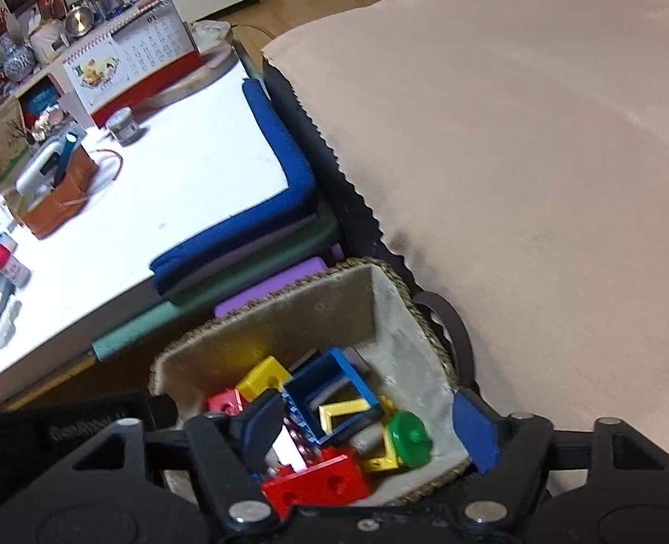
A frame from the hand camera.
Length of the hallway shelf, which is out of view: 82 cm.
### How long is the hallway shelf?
The hallway shelf is 82 cm long.

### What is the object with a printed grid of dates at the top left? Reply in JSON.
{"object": "desk calendar"}

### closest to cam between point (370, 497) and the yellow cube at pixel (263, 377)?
point (370, 497)

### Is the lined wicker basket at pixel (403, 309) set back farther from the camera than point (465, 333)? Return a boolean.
True

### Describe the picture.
A robot gripper is over a lined basket of colourful plastic blocks, between a cluttered white tabletop and a large beige cloth-covered surface.

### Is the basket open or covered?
Open, with blocks inside

